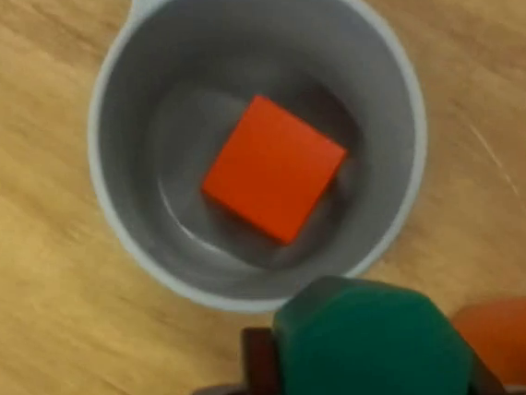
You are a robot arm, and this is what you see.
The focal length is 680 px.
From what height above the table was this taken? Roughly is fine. 0.23 metres
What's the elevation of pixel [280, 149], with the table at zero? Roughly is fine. 0.03 metres
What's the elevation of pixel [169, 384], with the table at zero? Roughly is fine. 0.00 metres
